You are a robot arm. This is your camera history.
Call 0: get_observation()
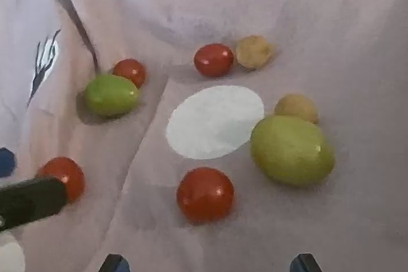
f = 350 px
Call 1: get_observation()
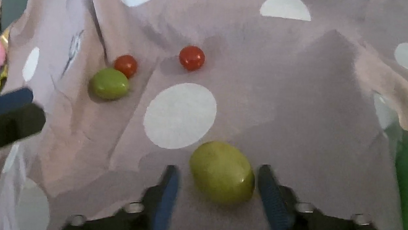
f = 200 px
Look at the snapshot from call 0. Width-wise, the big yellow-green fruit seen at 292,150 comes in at 4.4 centimetres.
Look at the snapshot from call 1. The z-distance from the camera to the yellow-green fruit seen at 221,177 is 11.1 centimetres.
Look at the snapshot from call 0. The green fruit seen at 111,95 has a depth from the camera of 25.2 centimetres.
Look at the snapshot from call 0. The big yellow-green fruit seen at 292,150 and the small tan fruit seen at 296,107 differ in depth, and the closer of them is the big yellow-green fruit.
